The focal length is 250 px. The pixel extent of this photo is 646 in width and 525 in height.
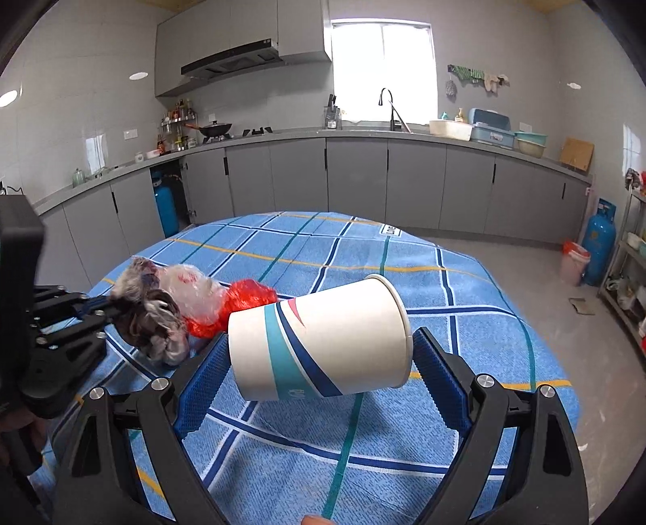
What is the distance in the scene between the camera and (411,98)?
173.6 centimetres

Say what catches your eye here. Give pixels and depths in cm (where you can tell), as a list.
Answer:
- red-lined bin (573, 263)
- paper cup (323, 343): 10.7 cm

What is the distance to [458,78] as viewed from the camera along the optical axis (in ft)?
4.94

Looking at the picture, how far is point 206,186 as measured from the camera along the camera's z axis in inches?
75.43

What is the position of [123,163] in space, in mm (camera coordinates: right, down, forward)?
(-1789, -922, 1604)

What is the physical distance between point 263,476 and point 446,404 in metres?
0.12

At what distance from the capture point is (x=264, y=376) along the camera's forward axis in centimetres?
10.5

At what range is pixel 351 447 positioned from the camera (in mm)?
129

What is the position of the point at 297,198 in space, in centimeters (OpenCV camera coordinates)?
(-17.0, -50.4, 184.5)

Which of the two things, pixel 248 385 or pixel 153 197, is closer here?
pixel 248 385

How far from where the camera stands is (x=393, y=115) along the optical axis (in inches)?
68.90

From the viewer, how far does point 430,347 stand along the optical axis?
91mm

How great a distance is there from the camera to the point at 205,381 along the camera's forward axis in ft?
0.26

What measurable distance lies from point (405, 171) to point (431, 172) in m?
0.19

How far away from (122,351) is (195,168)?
207.1cm

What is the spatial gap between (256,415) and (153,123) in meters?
2.83

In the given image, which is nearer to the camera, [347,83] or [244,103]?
[347,83]

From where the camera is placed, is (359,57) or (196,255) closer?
(196,255)
